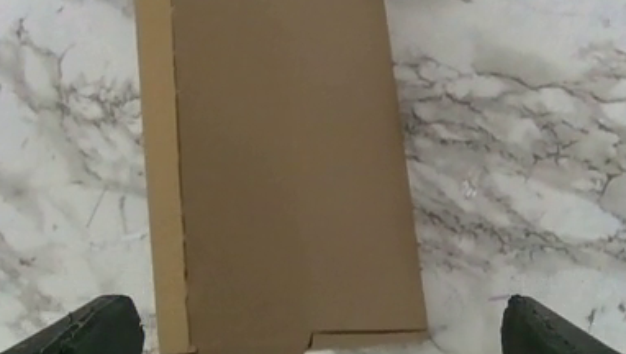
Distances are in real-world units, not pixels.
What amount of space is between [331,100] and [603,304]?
7.44 inches

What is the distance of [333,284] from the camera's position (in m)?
0.276

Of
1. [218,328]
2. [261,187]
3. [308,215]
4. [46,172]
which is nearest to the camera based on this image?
[218,328]

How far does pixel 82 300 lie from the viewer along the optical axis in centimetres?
49.0

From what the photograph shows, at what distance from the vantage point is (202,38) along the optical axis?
0.230m

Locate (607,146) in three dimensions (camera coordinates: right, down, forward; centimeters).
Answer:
(16.5, -1.7, 39.3)

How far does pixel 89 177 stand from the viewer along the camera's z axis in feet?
1.666

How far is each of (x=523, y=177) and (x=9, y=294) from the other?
36.4 cm

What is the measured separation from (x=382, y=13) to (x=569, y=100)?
0.126 metres

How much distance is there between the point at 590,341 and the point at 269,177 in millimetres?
154

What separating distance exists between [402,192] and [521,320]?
0.923ft

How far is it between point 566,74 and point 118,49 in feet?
1.009

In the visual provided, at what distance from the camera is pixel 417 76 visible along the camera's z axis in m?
0.440

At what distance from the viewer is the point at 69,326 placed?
0.403ft

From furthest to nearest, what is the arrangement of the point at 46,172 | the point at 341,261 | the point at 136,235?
the point at 46,172
the point at 136,235
the point at 341,261

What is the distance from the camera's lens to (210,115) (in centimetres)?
22.4

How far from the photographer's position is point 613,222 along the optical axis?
0.383m

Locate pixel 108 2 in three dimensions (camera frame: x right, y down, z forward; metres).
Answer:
(-0.148, -0.127, 0.532)

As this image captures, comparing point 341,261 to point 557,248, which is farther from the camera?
point 557,248

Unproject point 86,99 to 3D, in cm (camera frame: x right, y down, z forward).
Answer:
(-16.2, -5.5, 52.2)

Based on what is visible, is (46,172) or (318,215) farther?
(46,172)

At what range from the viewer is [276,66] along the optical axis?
0.902ft
